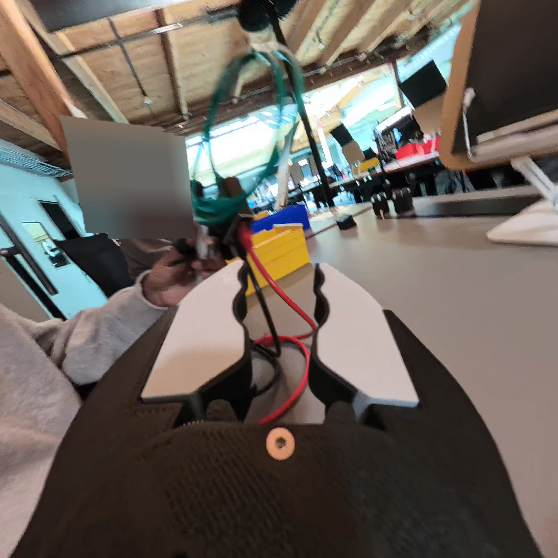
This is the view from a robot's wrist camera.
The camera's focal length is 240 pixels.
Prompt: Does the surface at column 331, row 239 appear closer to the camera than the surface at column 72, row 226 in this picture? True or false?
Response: true

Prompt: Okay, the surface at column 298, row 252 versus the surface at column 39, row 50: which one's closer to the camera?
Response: surface at column 298, row 252

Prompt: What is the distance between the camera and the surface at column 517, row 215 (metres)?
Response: 0.413

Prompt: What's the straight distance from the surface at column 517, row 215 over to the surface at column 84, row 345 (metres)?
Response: 0.731

